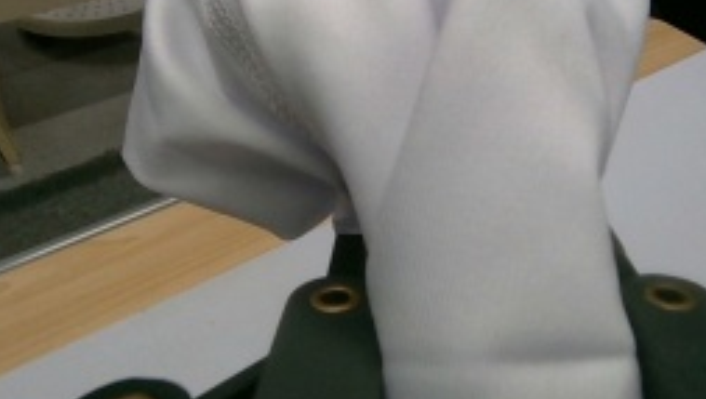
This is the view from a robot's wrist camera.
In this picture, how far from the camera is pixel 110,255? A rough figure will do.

44 cm

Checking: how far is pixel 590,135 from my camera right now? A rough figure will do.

7 cm

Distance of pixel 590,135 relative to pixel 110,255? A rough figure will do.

42 cm

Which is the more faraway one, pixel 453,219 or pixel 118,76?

pixel 118,76

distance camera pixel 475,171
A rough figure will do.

7 cm

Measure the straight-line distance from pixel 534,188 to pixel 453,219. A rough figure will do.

1 cm

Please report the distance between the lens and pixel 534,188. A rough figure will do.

7 cm

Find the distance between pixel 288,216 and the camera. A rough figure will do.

12 cm

